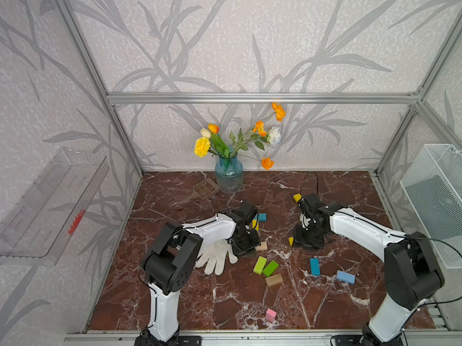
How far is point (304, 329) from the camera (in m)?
0.796
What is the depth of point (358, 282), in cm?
88.3
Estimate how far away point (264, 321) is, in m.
0.807
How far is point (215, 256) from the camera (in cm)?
94.2
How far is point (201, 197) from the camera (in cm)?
112.0
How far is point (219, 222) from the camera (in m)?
0.662
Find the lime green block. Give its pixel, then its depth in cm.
(261, 262), 92.5 cm
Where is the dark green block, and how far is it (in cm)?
(270, 269), 90.7 cm
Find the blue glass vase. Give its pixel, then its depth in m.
(230, 181), 1.065 m
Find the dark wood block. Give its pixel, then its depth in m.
(276, 279), 0.882 m
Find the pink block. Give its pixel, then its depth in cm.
(270, 314), 76.8 cm
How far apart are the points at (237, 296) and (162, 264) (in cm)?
41.4
